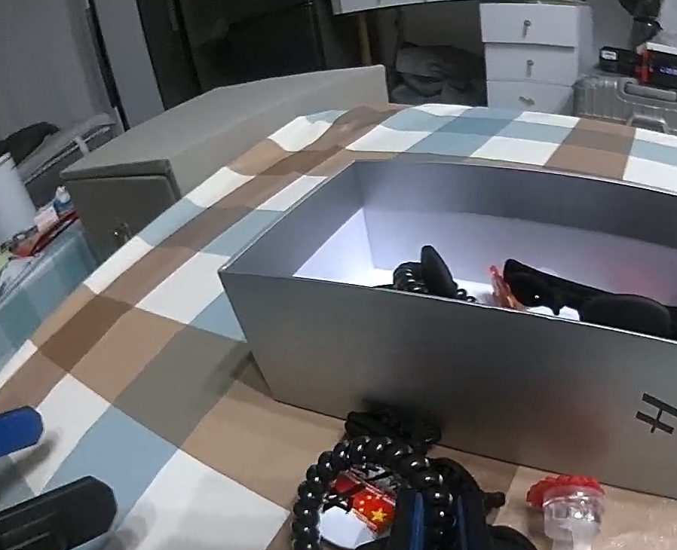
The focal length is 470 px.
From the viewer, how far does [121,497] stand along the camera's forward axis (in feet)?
0.535

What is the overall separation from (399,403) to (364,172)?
11.6 centimetres

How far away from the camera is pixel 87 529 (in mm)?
110

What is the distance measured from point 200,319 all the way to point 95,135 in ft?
5.356

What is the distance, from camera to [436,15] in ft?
6.132

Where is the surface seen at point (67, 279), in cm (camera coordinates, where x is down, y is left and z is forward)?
(-2.3, 51.4, 77.5)

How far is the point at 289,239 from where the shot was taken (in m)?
0.184

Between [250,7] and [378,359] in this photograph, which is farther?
[250,7]

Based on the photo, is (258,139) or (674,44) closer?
(258,139)

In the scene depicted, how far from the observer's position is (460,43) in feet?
6.161

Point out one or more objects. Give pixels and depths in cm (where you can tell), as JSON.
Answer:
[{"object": "checked cloth", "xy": [127, 351], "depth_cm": 24.9}, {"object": "grey box", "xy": [503, 389], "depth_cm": 11.9}, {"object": "black beaded bracelet", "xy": [315, 524]}]

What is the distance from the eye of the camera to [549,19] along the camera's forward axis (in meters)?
1.295

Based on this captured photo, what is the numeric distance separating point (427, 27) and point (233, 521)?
7.296 ft

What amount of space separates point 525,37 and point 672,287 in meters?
1.550

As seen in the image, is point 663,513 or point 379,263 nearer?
point 663,513

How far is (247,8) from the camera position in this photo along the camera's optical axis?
1.914m

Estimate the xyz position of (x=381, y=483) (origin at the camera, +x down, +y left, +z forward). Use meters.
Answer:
(0.063, -0.012, 0.131)

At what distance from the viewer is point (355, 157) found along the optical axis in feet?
1.382
